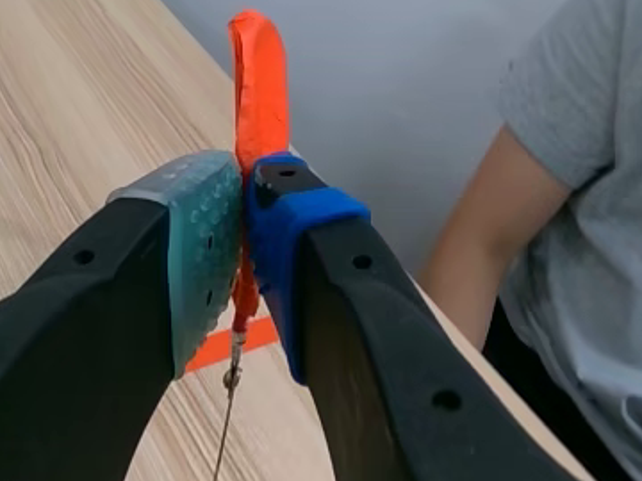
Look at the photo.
The depth of the orange-red tag at [259, 88] is 131 mm.
In this photo, of point [86, 358] and point [600, 371], the one closer to the camera is point [86, 358].
The range from the camera to point [63, 378] is 78 mm.
